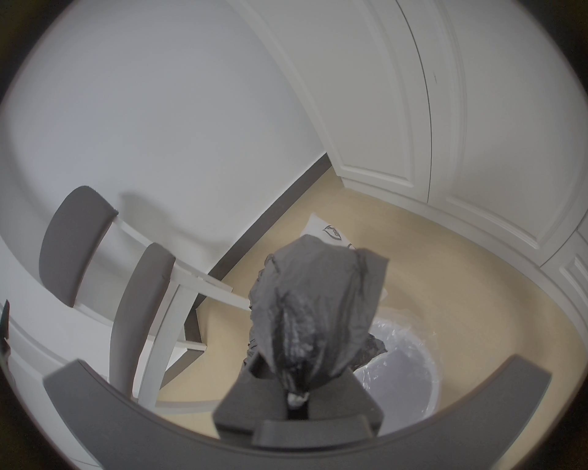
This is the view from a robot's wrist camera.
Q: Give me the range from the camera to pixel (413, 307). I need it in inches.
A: 13.7 inches.
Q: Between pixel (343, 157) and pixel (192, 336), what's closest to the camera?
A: Pixel (343, 157).
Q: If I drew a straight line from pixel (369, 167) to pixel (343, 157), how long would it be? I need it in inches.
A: 4.4 inches.
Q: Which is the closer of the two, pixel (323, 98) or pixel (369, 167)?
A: Pixel (323, 98).
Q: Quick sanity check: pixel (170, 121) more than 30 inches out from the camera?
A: No.
